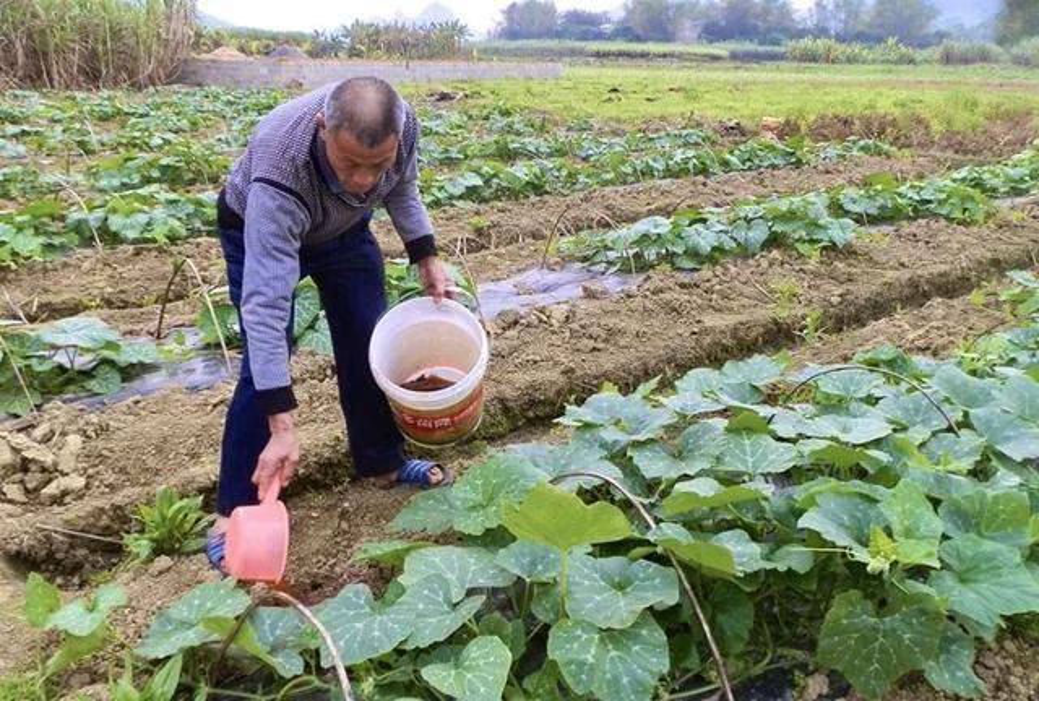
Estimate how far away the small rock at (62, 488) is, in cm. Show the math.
Opposite edges: (39, 499), (85, 477)
True size ≈ 17.0 cm
Size in pixels = √((85 − 39)² + (499 − 477)²) = 51 px
Focal length ≈ 930 px
Depth = focal length × true size / size in pixels = 930 × 17.0 / 51 = 310.0 cm
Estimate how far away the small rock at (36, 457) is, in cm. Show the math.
Opposite edges: (9, 442), (57, 464)
True size ≈ 18.2 cm
Size in pixels = √((57 − 9)² + (464 − 442)²) = 53 px
Depth = focal length × true size / size in pixels = 930 × 18.2 / 53 = 319.4 cm
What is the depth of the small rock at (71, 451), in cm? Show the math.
Opposite edges: (74, 433), (63, 473)
True size ≈ 14.6 cm
Size in pixels = √((74 − 63)² + (473 − 433)²) = 41 px
Depth = focal length × true size / size in pixels = 930 × 14.6 / 41 = 331.2 cm
